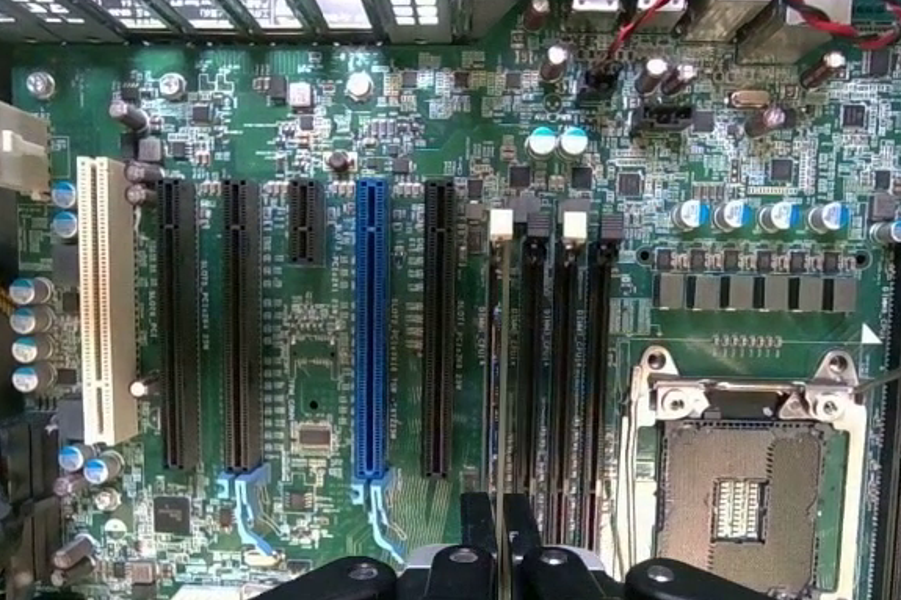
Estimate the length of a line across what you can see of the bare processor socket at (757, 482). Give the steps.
Actual size: about 7.7 cm
Opposite edges: (618, 477), (863, 486)
Size in pixels = sqrt((863 - 618)^2 + (486 - 477)^2) = 245 px
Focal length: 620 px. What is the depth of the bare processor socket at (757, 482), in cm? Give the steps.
Distance = focal length * actual size / size in pixels = 620 * 7.7 / 245 = 19.5 cm
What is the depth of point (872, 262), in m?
0.188
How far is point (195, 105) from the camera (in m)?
0.190
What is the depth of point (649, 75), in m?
0.177
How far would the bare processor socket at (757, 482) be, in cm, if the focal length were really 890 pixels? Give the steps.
Distance = focal length * actual size / size in pixels = 890 * 7.7 / 245 = 28.0 cm
